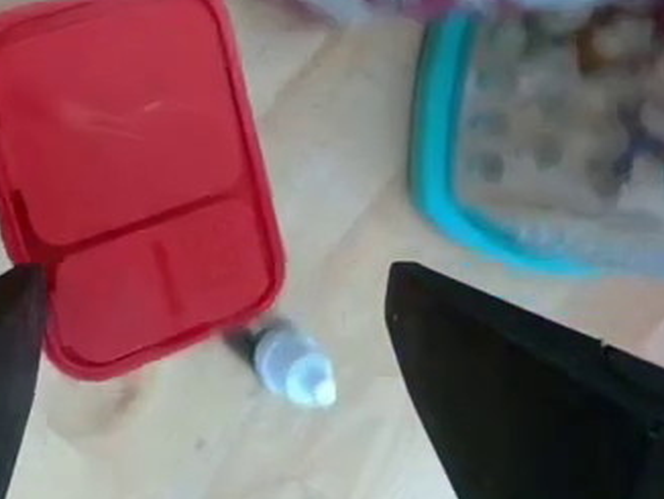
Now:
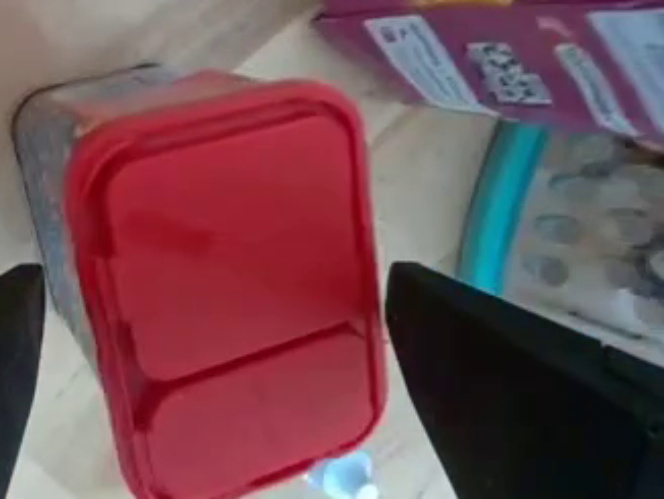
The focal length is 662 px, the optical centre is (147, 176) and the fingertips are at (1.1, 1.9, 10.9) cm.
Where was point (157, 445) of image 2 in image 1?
[61, 306]
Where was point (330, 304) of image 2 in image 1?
[216, 169]
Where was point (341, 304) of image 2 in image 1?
[226, 170]
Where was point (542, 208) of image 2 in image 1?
[475, 107]
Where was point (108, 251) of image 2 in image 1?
out of view
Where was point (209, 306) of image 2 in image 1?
[94, 179]
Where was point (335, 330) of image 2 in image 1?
[225, 195]
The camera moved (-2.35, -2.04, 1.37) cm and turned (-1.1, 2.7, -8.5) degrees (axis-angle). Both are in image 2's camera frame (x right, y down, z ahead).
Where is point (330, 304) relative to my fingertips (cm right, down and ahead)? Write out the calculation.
Same point in image 1: (216, 169)
Lens distortion: small
Without the rotation = (216, 169) rotated by (1.1, -2.7, 8.5) degrees = (186, 164)
Shift in x = 186 - 330 = -144 px
Pixels from centre = 186 - 147 = 39 px
Depth = (focal length · move right - pixels from centre · move ahead) / shift = (662 · (-2.35) - 39 · 1.37) / (-144) = (-1555.7 - 53.43) / (-144) = -1609.13 / (-144) = 11.2 cm
Right of the camera = (x - centre x) · depth / focal length = (330 - 147) · 11.2 / 662 = 3.1 cm
Down from the camera = (y - centre y) · depth / focal length = (304 - 176) · 11.2 / 662 = 2.2 cm
Offset = (right, down, depth) - fingertips = (3.1, 2.2, 11.2) - (1.1, 1.9, 10.9) = (2.0, 0.3, 0.3) cm
Would closing now pinch that exact spot? maybe
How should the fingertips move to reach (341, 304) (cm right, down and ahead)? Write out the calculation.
Same point in image 1: (226, 170)
Lens distortion: small
Without the rotation = (226, 170) rotated by (1.1, -2.7, 8.5) degrees = (196, 167)
Shift in x = 196 - 341 = -145 px
Pixels from centre = 196 - 147 = 49 px
Depth = (focal length · move right - pixels from centre · move ahead) / shift = (662 · (-2.35) - 49 · 1.37) / (-145) = (-1555.7 - 67.13) / (-145) = -1622.83 / (-145) = 11.2 cm
Right of the camera = (x - centre x) · depth / focal length = (341 - 147) · 11.2 / 662 = 3.3 cm
Down from the camera = (y - centre y) · depth / focal length = (304 - 176) · 11.2 / 662 = 2.2 cm
Offset = (right, down, depth) - fingertips = (3.3, 2.2, 11.2) - (1.1, 1.9, 10.9) = (2.2, 0.3, 0.3) cm
Would closing now pinch that exact spot? maybe
